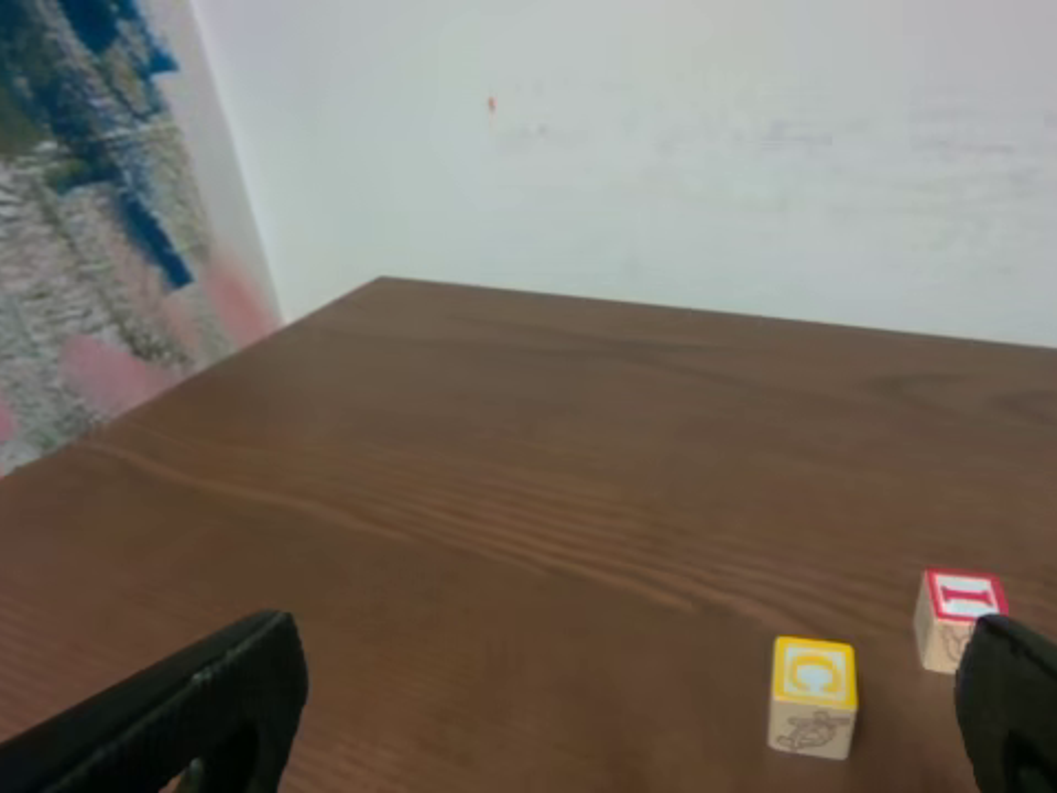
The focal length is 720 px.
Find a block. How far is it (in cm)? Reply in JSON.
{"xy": [813, 664], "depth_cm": 26.8}
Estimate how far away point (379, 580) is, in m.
0.36
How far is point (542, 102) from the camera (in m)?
0.65
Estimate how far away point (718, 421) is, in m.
0.48
